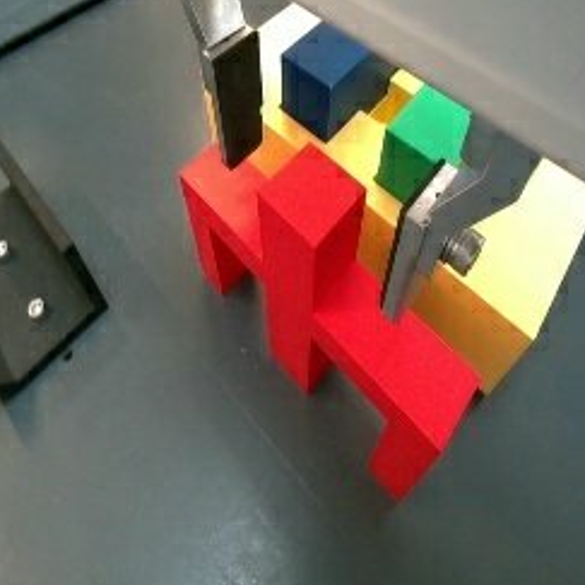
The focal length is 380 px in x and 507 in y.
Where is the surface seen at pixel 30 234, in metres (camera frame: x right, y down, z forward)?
(-0.180, -0.030, 0.256)

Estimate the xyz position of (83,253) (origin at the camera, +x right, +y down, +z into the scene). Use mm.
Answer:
(-144, -20, 256)

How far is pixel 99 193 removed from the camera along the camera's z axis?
279 mm

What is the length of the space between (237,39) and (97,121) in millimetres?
219

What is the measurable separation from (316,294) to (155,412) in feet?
0.377

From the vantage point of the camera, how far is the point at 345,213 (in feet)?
0.449

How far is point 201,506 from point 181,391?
50 mm

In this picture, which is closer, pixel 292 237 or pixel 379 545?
pixel 292 237

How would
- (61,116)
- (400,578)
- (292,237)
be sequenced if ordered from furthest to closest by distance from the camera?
1. (61,116)
2. (400,578)
3. (292,237)

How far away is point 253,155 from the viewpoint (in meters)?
0.256

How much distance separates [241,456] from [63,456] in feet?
0.313

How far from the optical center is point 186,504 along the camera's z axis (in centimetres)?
18.8

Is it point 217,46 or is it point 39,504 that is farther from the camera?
point 39,504

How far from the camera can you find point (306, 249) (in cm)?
13.4

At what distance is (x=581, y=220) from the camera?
19.5 centimetres

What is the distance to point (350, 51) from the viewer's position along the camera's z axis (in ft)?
0.700

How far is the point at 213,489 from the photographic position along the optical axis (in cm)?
19.1

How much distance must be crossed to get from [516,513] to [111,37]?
0.439 meters

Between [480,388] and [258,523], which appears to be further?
[480,388]

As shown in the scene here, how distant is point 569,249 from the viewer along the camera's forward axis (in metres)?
0.187

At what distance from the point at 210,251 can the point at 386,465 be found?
0.129 metres

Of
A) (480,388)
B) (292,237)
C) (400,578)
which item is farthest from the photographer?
(480,388)

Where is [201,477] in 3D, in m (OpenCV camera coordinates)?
(-0.047, 0.072, 0.194)
